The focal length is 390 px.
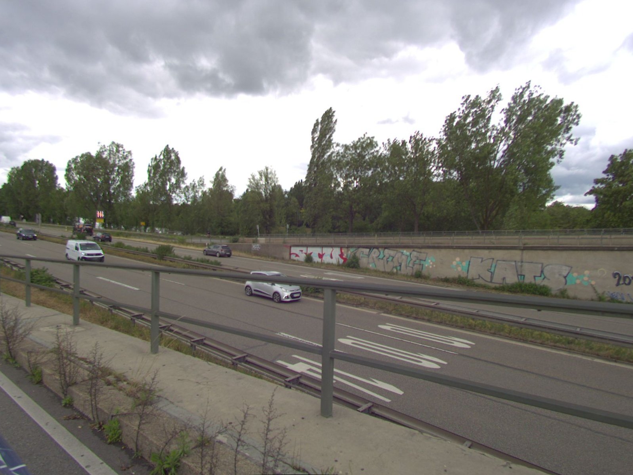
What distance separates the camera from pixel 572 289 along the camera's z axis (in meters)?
28.6

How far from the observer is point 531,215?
47846mm

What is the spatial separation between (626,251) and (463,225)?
2294 cm

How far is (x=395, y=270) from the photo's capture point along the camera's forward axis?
122 ft

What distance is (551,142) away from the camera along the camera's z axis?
131 ft

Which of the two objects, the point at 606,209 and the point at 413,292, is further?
the point at 606,209

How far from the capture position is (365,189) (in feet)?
150

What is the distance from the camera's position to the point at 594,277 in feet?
91.4

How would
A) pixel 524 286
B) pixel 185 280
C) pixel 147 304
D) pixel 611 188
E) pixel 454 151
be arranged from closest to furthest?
pixel 147 304, pixel 185 280, pixel 524 286, pixel 611 188, pixel 454 151

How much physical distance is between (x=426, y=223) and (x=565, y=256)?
27.9 meters

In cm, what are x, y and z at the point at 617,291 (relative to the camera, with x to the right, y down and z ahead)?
(1987, 344, 2706)

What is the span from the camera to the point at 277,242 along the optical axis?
56.3 m

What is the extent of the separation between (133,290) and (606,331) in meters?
25.2

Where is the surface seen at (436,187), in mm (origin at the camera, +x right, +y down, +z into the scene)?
(12506, -5124, 41801)

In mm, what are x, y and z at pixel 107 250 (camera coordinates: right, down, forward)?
(-23757, 1479, 43750)

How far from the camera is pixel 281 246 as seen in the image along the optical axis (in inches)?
1836

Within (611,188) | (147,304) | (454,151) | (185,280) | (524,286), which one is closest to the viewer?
(147,304)

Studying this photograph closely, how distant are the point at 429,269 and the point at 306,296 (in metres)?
15.4

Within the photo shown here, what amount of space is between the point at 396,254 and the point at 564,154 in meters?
25.1

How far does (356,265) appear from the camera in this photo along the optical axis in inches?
1555

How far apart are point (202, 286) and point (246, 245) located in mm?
34162

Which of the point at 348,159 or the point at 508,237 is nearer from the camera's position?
the point at 508,237

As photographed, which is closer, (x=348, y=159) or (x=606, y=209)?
(x=606, y=209)
